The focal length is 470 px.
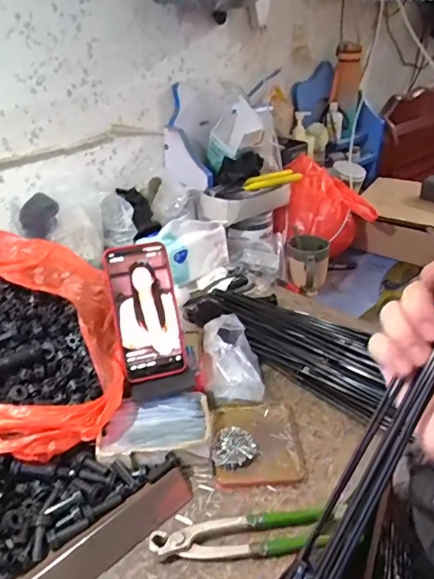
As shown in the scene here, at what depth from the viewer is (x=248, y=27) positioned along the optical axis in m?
1.062

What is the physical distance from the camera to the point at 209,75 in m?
1.017

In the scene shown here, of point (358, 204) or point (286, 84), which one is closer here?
point (358, 204)

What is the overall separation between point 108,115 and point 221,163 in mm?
266

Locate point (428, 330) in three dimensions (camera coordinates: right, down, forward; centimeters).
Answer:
(12.4, 2.4, 27.5)

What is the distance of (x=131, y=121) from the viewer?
91.8cm

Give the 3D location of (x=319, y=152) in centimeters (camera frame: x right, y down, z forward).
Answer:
(28.5, -38.1, 130.7)

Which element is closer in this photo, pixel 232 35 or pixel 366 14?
pixel 232 35

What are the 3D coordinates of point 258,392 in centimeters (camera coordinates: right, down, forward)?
(5.4, 13.2, 59.8)

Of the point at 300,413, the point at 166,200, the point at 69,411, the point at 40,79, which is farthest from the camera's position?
the point at 166,200

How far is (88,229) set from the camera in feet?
2.545

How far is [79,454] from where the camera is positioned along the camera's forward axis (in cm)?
51.3

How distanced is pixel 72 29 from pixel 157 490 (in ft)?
2.374

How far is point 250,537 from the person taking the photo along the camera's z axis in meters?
0.455

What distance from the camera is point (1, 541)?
0.447 meters

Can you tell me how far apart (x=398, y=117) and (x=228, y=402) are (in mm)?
1328

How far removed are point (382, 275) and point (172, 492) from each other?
2.407ft

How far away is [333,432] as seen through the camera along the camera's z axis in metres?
0.579

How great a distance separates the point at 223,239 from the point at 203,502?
20.05 inches

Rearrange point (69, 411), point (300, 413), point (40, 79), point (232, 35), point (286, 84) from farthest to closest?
point (286, 84) > point (232, 35) > point (40, 79) > point (300, 413) > point (69, 411)

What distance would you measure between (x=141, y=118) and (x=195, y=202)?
19.5cm

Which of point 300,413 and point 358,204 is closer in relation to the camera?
point 300,413

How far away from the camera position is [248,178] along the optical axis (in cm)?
96.1
